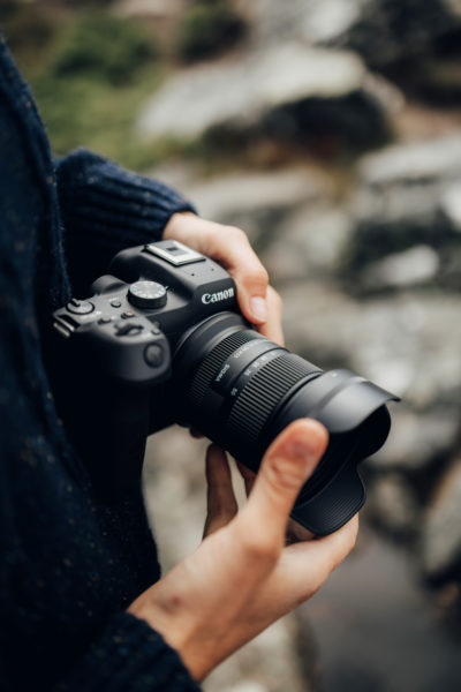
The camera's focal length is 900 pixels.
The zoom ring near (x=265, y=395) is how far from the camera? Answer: 466 millimeters
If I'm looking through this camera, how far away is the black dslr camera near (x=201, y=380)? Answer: 491 millimeters
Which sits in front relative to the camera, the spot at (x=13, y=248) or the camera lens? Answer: the spot at (x=13, y=248)
